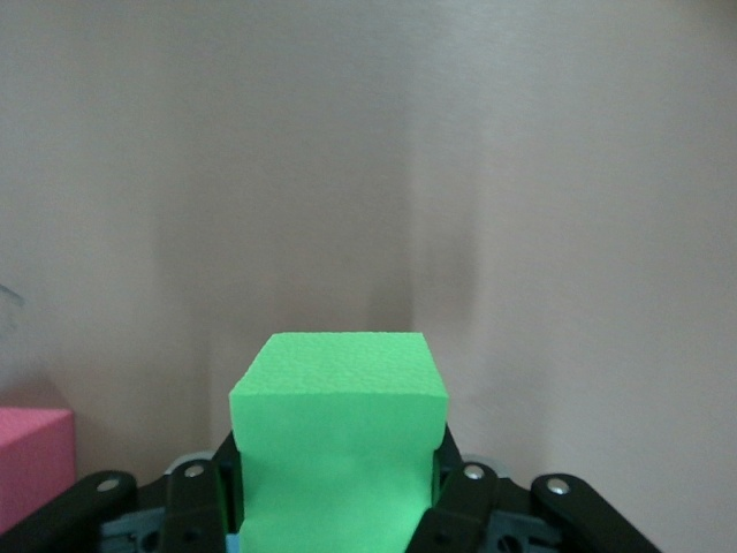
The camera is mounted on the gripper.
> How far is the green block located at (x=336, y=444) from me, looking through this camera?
Around 5 inches.
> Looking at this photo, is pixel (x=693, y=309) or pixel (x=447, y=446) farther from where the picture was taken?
Pixel (x=693, y=309).
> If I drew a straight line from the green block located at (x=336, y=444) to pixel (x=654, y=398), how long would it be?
Around 6 inches.
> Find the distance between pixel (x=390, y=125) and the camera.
Around 8 inches.
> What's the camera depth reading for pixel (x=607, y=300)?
Around 8 inches.
